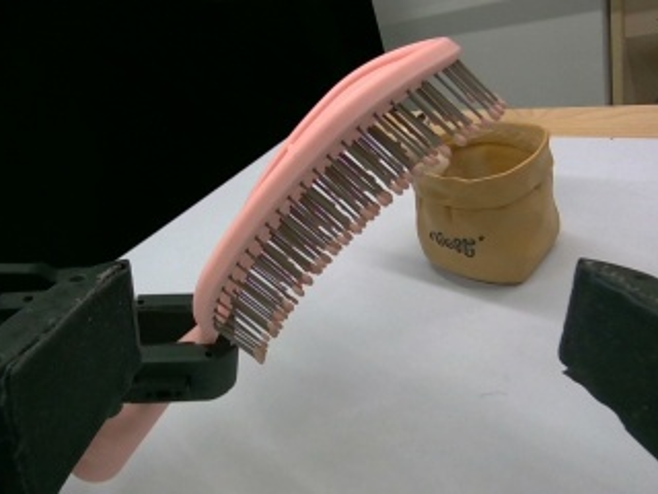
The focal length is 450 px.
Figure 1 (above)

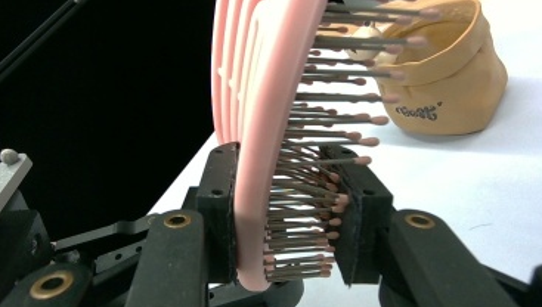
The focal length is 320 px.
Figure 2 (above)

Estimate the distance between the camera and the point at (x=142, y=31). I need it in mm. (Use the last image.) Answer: 1178 mm
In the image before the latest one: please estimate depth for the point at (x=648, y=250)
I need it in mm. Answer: 258 mm
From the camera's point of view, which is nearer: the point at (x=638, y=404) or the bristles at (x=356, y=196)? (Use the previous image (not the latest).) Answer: the point at (x=638, y=404)
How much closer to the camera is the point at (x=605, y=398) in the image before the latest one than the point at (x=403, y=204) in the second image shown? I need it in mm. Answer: 153 mm
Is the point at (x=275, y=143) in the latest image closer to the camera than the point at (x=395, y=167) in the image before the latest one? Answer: yep
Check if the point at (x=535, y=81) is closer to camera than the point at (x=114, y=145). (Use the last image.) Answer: yep
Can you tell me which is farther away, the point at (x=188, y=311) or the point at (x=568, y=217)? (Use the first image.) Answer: the point at (x=568, y=217)
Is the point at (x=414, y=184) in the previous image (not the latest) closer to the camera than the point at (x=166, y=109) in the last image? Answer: yep
